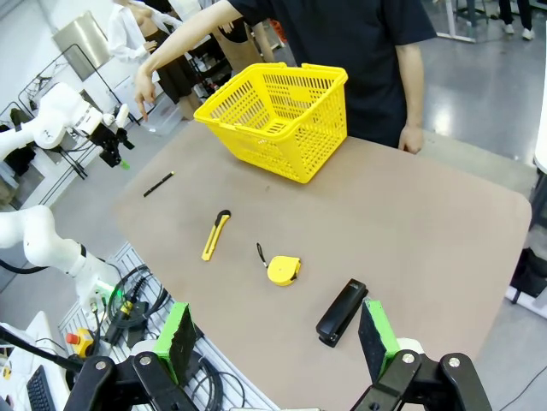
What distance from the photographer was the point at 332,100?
0.639m

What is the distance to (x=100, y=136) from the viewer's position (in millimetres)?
745

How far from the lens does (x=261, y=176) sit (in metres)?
0.822

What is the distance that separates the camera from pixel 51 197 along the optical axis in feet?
11.420

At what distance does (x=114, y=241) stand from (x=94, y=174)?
5.192 feet

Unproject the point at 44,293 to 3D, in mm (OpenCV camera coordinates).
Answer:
(-2324, 824, 2460)

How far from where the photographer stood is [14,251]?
9.481 ft

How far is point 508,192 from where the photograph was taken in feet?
1.680

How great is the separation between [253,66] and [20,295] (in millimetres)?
3737

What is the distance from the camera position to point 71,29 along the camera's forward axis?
9.196 ft

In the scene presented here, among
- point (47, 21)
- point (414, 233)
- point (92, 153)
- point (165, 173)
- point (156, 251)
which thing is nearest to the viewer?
point (414, 233)

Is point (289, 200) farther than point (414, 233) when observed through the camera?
Yes

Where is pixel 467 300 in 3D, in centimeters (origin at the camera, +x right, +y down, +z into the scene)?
(33.0, 15.1, 43.8)

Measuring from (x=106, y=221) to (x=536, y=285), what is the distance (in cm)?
327.2

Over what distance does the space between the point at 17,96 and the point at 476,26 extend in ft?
18.236

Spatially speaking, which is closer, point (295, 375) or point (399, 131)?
point (295, 375)

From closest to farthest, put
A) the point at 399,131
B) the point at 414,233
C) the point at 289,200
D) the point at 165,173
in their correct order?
the point at 414,233, the point at 289,200, the point at 399,131, the point at 165,173

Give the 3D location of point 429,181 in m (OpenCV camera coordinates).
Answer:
(0.337, -0.067, 0.610)

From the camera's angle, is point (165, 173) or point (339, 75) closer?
point (339, 75)

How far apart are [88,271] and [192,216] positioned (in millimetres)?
442

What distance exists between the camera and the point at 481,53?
225.1 cm

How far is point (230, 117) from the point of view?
0.855 metres

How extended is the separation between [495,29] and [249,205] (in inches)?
145.61
